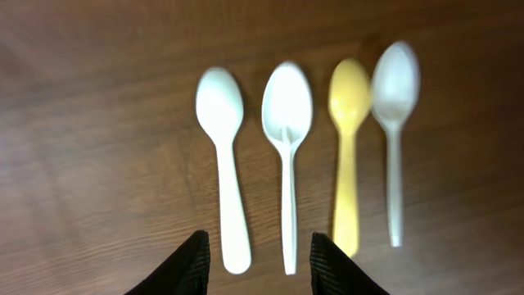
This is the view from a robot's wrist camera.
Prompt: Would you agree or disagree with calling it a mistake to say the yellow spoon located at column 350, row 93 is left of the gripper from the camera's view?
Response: Agree.

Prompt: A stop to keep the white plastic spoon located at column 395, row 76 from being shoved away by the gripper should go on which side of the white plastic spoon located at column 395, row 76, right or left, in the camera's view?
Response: Right.

